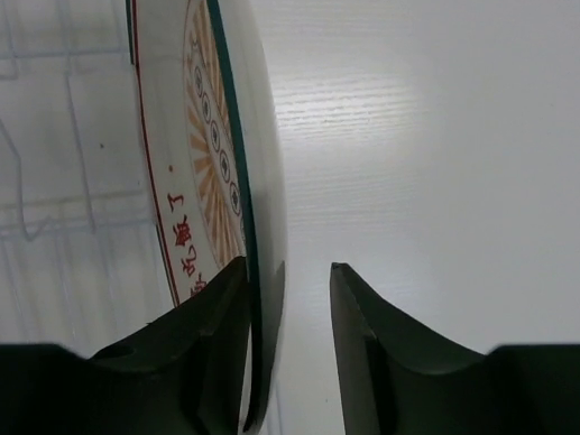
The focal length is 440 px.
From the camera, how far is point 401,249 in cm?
36.1

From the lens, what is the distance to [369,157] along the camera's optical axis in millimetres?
335

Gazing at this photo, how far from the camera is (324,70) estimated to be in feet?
1.024

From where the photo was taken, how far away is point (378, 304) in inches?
4.05

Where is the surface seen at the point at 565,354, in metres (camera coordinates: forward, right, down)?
(0.034, 0.022, 0.011)

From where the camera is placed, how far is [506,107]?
345mm

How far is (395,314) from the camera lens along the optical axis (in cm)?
9.7

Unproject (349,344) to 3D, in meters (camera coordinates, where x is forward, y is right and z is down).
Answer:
(0.110, 0.015, 0.031)

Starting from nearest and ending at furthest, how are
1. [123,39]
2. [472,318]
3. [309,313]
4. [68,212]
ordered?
[123,39], [68,212], [309,313], [472,318]

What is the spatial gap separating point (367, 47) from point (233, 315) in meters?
0.255

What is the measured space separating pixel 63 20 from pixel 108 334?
221 millimetres

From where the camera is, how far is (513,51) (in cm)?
33.4

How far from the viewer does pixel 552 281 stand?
39.8 cm

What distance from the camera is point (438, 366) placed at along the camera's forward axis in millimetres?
65

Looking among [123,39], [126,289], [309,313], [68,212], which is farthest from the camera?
[309,313]

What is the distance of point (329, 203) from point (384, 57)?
0.115 m

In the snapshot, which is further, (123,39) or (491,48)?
(491,48)

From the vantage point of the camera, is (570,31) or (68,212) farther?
(570,31)

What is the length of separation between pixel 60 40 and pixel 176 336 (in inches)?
10.48

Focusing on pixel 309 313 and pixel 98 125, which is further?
pixel 309 313

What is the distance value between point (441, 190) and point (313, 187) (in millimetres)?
106

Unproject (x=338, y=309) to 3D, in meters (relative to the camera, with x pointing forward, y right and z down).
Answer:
(0.134, 0.015, 0.028)

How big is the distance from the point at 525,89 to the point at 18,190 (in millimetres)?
382
